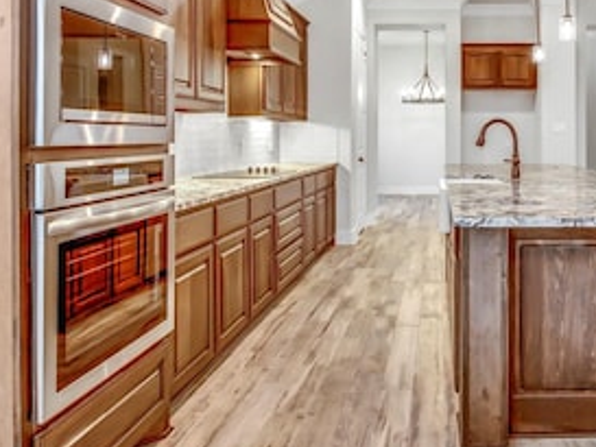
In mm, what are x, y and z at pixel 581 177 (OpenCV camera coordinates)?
(1701, -262, 3531)

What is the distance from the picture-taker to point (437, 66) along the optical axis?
11.0 metres

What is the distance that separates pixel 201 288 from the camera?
3083mm

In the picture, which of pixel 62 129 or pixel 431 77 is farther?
pixel 431 77

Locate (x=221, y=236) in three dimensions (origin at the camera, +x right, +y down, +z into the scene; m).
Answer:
(-0.34, 0.05, 3.29)

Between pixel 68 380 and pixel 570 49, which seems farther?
pixel 570 49

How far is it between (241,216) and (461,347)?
5.20 feet

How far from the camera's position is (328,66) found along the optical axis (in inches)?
254

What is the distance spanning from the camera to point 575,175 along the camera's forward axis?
3.74m

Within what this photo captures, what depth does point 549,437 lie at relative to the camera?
7.67 ft

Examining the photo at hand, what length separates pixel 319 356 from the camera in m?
3.44

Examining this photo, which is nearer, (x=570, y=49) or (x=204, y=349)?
(x=204, y=349)

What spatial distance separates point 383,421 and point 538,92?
6.20 m

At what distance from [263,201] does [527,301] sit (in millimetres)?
2026

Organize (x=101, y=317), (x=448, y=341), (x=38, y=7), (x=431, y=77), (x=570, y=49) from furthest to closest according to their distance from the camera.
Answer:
1. (x=431, y=77)
2. (x=570, y=49)
3. (x=448, y=341)
4. (x=101, y=317)
5. (x=38, y=7)

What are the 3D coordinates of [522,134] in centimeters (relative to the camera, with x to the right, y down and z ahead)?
(320, -125, 848)

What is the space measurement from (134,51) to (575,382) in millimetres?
1941

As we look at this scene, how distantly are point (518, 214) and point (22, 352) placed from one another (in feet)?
4.60

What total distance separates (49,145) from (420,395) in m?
1.86

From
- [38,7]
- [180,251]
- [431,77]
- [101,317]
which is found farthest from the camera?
[431,77]

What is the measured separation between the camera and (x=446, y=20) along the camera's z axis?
756 centimetres

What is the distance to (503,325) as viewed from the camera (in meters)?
2.22

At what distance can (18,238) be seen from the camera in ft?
5.72
